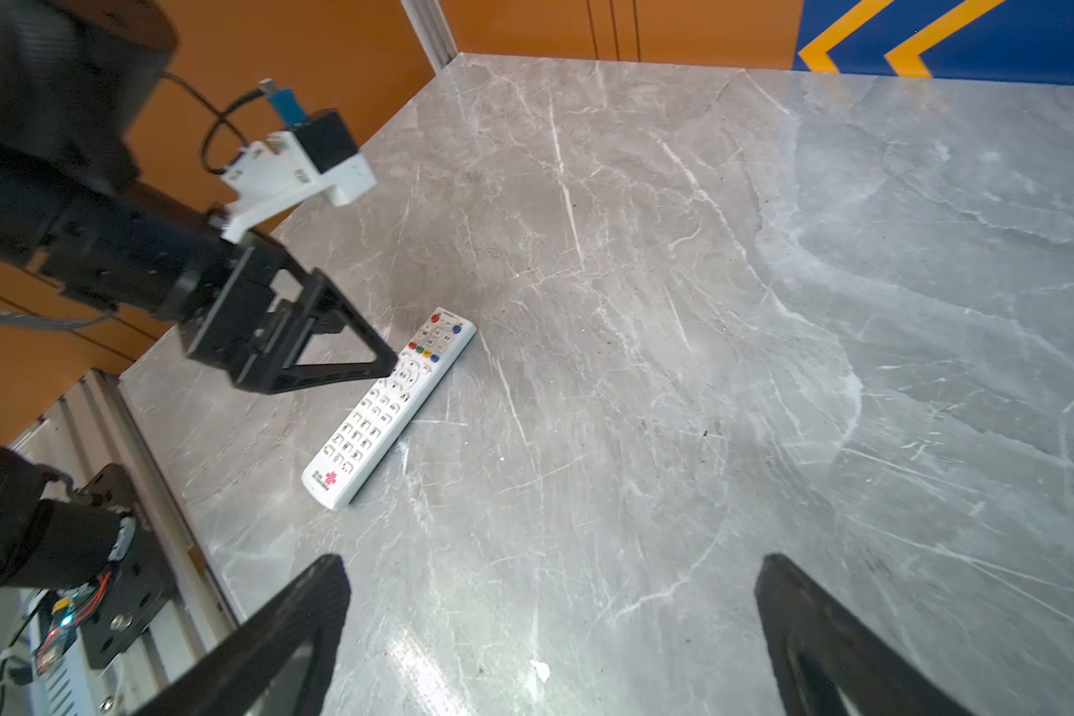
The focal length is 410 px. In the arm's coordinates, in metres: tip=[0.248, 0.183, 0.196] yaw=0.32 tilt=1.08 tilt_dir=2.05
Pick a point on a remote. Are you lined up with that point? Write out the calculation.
Remote: at (345, 462)
Going straight down, the gripper lands at: (640, 610)
Gap right in the image ≈ -0.224 m
Gap up in the image ≈ 0.100 m
Image right, in the arm's axes = (cos(yaw), sin(yaw)) = (cos(0.32), sin(0.32)) = (0.949, 0.315)
Image up, in the arm's axes = (-sin(yaw), cos(yaw)) = (-0.315, 0.949)
Move = gap right × image right + gap up × image up = -0.224 × (0.949, 0.315) + 0.100 × (-0.315, 0.949) = (-0.244, 0.024) m
Goal = tip + move = (0.248, 0.183) + (-0.244, 0.024) = (0.004, 0.207) m
Length of the move = √((-0.244)² + 0.024²) = 0.245 m
Lined up (within 0.02 m)? 0.245 ≥ 0.02, so no
